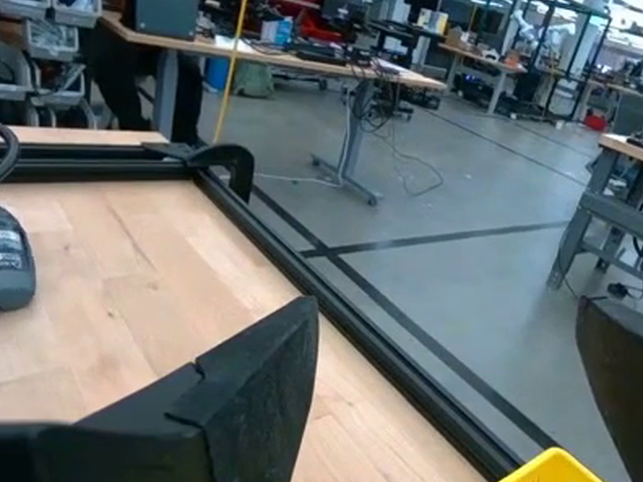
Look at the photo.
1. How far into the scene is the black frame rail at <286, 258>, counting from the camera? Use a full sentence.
The black frame rail at <286, 258> appears at a camera distance of 21.4 in.
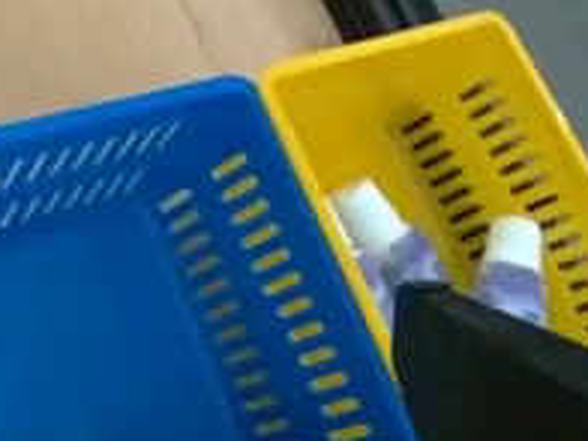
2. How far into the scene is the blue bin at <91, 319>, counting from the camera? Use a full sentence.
The blue bin at <91, 319> appears at a camera distance of 10.7 in.
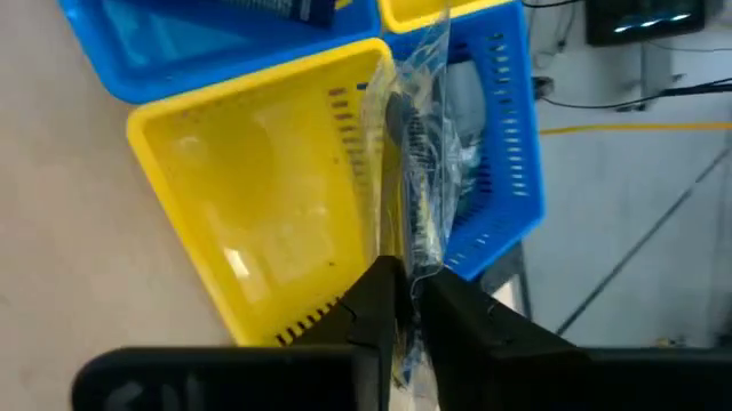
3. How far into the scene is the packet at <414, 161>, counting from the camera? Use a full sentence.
The packet at <414, 161> appears at a camera distance of 3.7 in.
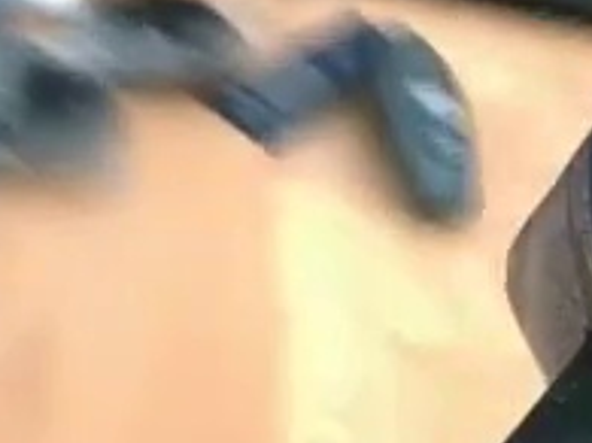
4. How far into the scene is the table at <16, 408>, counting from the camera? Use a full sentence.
The table at <16, 408> appears at a camera distance of 13.6 in.
